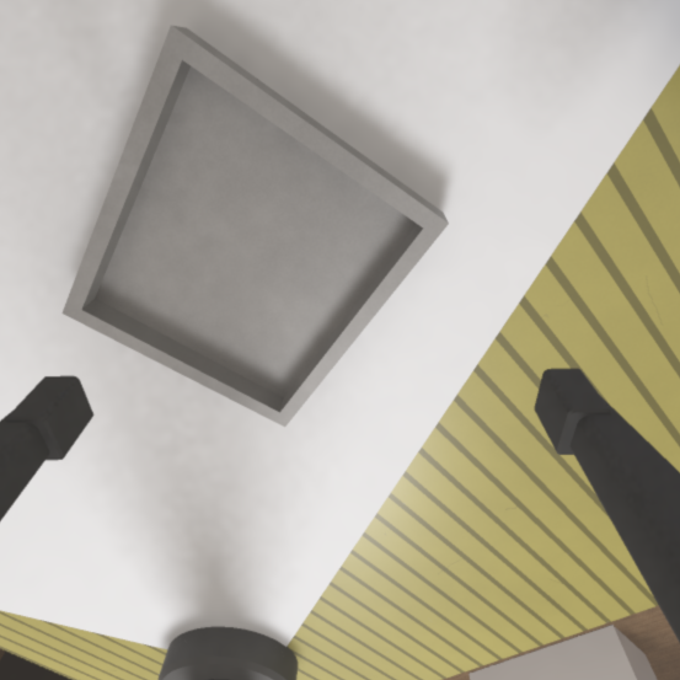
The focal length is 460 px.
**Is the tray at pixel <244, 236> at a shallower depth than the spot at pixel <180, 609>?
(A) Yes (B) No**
A

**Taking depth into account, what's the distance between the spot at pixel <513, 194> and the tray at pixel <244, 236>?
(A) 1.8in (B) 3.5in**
B

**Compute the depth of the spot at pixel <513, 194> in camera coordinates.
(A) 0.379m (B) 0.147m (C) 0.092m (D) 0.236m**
B

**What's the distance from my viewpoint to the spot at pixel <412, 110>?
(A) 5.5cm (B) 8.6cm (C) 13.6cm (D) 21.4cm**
C

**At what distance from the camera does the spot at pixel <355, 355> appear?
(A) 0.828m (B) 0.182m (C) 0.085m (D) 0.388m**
B

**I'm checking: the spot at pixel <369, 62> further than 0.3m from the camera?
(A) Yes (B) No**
B

